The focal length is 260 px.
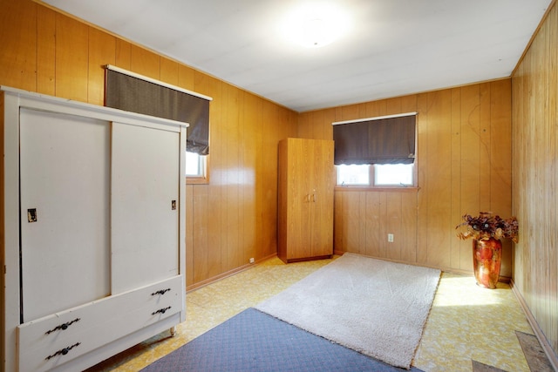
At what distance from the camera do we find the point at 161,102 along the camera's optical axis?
98.2 inches

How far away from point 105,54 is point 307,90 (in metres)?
2.25

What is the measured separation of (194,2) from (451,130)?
3.24m

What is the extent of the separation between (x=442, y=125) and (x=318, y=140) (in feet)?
5.33

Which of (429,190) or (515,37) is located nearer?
(515,37)

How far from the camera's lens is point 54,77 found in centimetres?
185

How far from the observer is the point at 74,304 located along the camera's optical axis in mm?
1471

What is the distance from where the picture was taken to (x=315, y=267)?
11.8ft

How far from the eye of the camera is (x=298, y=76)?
3.00m

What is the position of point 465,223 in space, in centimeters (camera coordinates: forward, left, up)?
(315, -227, -46)

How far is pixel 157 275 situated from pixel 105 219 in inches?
20.9

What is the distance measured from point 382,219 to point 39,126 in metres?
3.78

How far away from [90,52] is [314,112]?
3157mm

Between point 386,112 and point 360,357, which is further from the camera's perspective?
point 386,112

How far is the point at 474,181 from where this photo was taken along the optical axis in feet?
10.4

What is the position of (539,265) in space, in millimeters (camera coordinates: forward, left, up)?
(2008, -2022, -616)

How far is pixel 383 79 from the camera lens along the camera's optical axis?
10.0 ft

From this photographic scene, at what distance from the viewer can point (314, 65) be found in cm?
271

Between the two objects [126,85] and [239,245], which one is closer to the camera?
[126,85]

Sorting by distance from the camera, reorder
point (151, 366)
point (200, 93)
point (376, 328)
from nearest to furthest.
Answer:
1. point (151, 366)
2. point (376, 328)
3. point (200, 93)

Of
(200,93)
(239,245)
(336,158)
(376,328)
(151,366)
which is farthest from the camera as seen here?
(336,158)

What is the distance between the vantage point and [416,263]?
3545 mm

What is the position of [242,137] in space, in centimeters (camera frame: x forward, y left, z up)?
(346, 48, 65)
